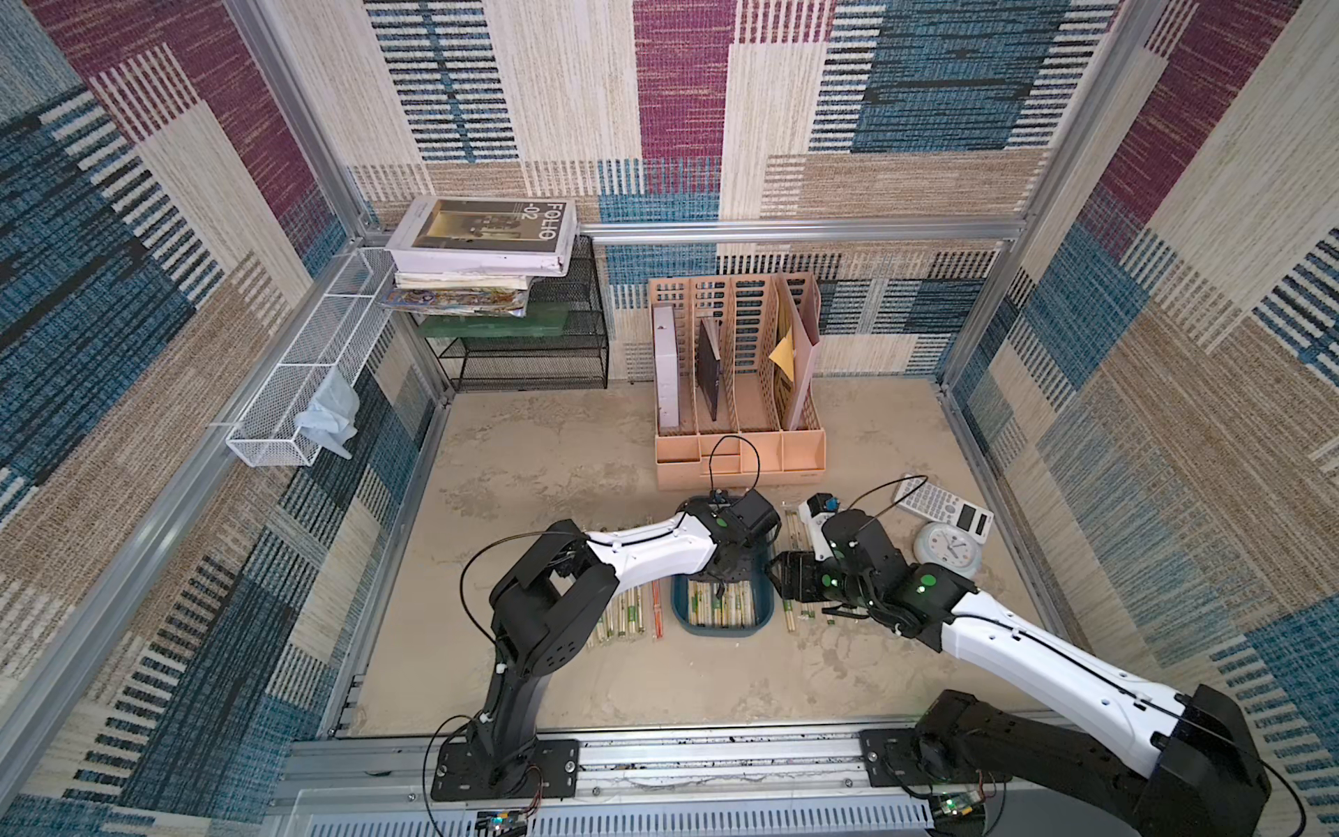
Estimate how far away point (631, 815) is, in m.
0.722
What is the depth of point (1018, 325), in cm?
102.1
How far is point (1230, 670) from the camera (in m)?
0.645
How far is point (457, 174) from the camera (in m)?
0.886
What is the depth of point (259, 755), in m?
0.720
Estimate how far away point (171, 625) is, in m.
0.598
